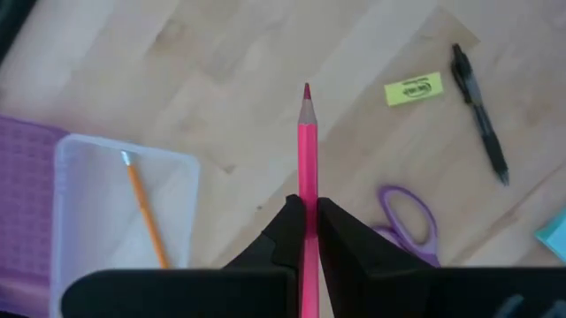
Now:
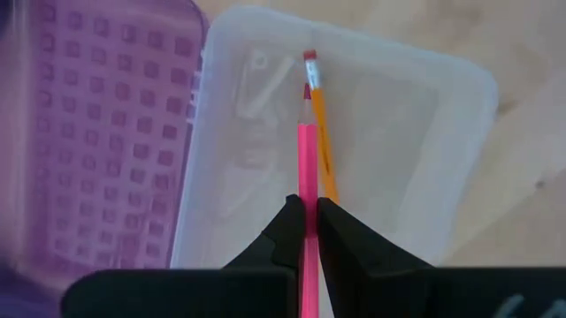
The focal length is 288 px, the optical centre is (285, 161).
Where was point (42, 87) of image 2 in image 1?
out of view
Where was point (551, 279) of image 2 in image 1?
on the gripper
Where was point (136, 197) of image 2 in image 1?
[28, 238]
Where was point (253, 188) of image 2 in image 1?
[96, 228]
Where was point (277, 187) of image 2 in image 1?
[109, 227]
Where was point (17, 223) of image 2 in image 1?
out of view
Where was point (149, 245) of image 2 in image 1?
[38, 267]
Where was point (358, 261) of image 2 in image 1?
on the gripper
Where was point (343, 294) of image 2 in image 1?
on the gripper
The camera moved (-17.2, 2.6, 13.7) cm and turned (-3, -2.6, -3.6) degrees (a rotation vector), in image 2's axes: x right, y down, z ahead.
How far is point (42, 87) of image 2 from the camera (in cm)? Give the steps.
Match in image 1: out of view, so can't triangulate
Depth by eye: about 17.6 cm
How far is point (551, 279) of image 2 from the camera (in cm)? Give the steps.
Match in image 1: it moves with the camera, so can't triangulate
Depth by eye: about 3.5 cm
